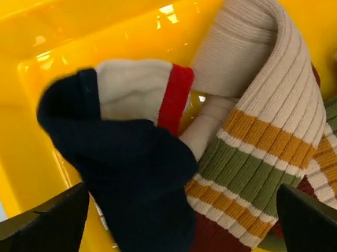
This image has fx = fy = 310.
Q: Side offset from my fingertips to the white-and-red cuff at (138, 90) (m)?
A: Left: 0.030 metres.
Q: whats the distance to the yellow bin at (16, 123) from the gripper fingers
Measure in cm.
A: 13.4 centimetres.
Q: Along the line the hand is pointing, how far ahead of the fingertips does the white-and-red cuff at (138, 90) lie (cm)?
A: 8.7 centimetres.
